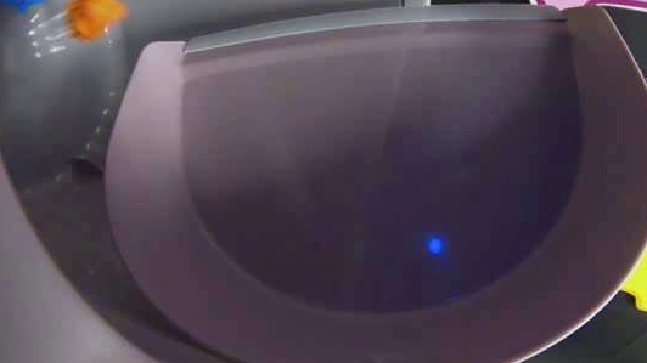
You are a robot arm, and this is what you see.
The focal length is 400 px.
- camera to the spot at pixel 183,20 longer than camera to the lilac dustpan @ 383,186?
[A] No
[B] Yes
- [B] Yes
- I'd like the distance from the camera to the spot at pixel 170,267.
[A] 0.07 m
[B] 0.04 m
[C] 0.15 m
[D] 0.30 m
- [C] 0.15 m
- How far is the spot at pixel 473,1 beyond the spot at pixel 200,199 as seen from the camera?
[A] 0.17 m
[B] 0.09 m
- [B] 0.09 m
